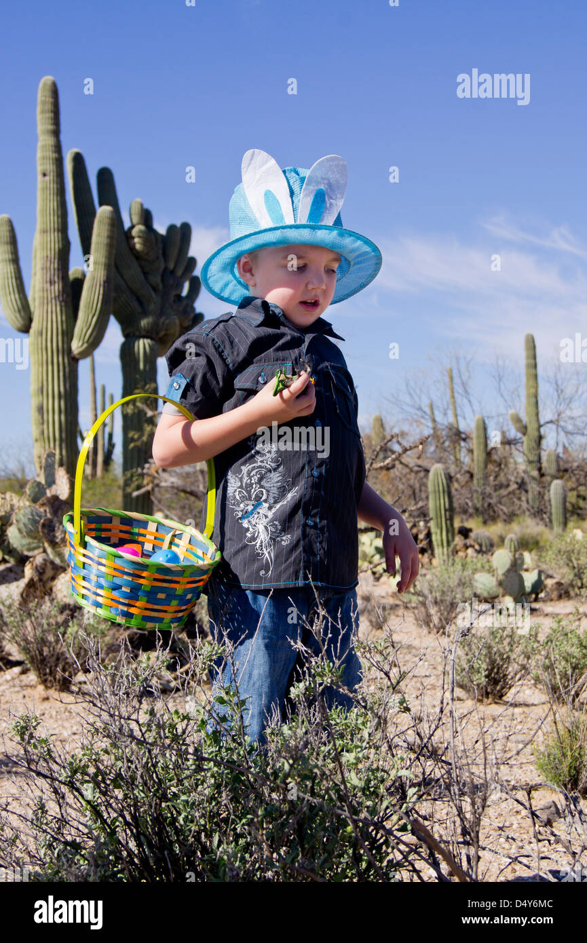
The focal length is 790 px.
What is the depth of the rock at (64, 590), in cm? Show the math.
Opposite edges: (64, 571), (72, 605)
True span ≈ 25.0 cm
Span in the image = √((72 - 64)² + (605 - 571)²) = 35 px
Depth = focal length × true span / span in the image = 790 × 25.0 / 35 = 564.3 cm
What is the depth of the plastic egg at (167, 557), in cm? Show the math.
Opposite edges: (150, 557), (180, 561)
True span ≈ 8.2 cm
Span in the image = √((180 - 150)² + (561 - 557)²) = 30 px
Depth = focal length × true span / span in the image = 790 × 8.2 / 30 = 215.9 cm
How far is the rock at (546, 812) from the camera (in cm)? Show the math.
Opposite edges: (539, 819), (559, 807)
True span ≈ 8.5 cm
Span in the image = √((559 - 539)² + (819 - 807)²) = 23 px
Depth = focal length × true span / span in the image = 790 × 8.5 / 23 = 292.0 cm
